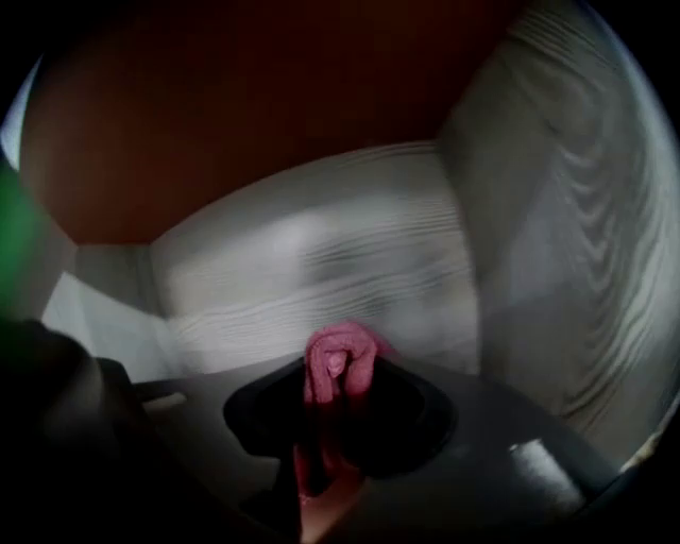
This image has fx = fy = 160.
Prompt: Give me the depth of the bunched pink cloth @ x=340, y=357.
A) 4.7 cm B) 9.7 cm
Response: B)

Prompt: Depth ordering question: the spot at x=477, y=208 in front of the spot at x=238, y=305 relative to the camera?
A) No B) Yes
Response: B)

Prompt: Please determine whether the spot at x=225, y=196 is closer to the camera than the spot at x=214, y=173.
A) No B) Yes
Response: A)

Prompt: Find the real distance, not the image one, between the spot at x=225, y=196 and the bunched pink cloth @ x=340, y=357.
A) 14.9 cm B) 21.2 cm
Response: A)

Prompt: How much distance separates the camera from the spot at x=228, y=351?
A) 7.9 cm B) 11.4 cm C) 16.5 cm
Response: B)

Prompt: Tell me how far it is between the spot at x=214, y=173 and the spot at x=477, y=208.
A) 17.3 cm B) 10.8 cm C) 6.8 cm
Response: A)

